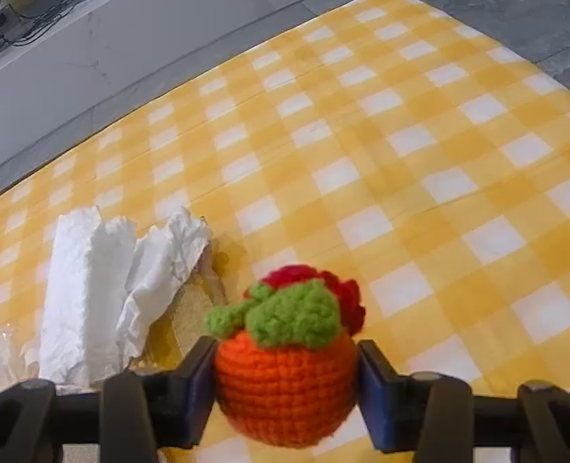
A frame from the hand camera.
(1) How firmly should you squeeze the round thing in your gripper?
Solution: Gently, since it looks soft
(2) Camera distance of the surface at (x=441, y=243)? (Unit: millimetres) Answer in a sentence.
Solution: From where the picture was taken, the surface at (x=441, y=243) is about 281 mm away.
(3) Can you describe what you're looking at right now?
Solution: I see a crocheted orange ball with green and red pieces on top between the two dark jaws of my gripper, above a yellow and white checked tablecloth with some crumpled white paper on it.
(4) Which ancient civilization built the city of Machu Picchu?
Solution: The Inca
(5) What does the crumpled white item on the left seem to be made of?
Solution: Thin paper, like tissue
(6) Which of the crocheted orange fruit at (x=286, y=386) and the surface at (x=164, y=274) is at the front, depth-wise? Answer in a sentence.
Solution: Between the crocheted orange fruit at (x=286, y=386) and the surface at (x=164, y=274), the one more in the foreground is the crocheted orange fruit at (x=286, y=386).
(7) Could you tell me how far apart the crocheted orange fruit at (x=286, y=386) and the surface at (x=201, y=381) really are? (Unit: millimetres) Answer in a sentence.
Solution: The direct distance between the crocheted orange fruit at (x=286, y=386) and the surface at (x=201, y=381) works out to 19 mm.
